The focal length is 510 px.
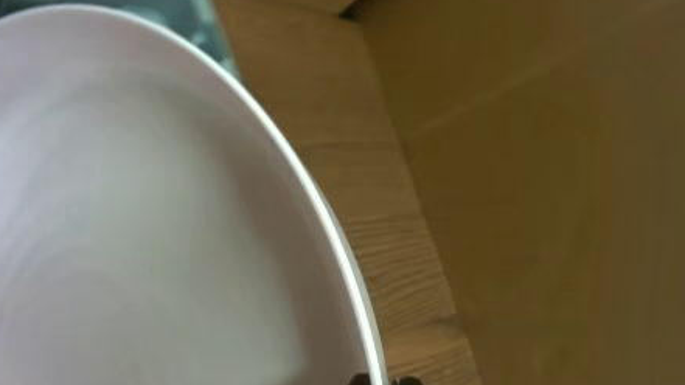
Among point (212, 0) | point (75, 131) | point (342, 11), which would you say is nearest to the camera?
point (75, 131)

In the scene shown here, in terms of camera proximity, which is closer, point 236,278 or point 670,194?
point 236,278

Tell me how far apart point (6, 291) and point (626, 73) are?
1.423 ft

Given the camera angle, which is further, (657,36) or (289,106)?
(289,106)

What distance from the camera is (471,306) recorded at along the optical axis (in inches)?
20.81

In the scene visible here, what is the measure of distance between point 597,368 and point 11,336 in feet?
1.484

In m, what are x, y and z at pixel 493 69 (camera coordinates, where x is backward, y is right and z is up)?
(-0.486, 0.147, 0.120)

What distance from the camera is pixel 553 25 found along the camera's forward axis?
1.442 ft

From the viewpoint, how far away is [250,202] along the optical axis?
13.0 centimetres

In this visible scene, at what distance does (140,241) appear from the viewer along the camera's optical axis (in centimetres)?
14.8

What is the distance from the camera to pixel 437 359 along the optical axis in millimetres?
490

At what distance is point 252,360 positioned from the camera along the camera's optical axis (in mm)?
129

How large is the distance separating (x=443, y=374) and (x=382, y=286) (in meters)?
0.111

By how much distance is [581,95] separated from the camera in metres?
0.428

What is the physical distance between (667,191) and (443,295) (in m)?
0.240

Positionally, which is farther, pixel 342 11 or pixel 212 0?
pixel 342 11

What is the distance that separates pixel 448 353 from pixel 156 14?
15.59 inches

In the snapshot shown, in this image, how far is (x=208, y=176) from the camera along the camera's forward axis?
0.447ft

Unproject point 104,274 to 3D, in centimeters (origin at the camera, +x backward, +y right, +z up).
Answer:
(-15.3, -7.0, -2.4)

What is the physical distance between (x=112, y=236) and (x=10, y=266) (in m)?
0.045

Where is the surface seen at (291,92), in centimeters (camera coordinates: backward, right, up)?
(-50.3, -4.9, 9.7)

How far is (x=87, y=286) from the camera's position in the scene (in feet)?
0.513

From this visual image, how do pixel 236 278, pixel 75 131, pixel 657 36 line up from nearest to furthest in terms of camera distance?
pixel 236 278
pixel 75 131
pixel 657 36
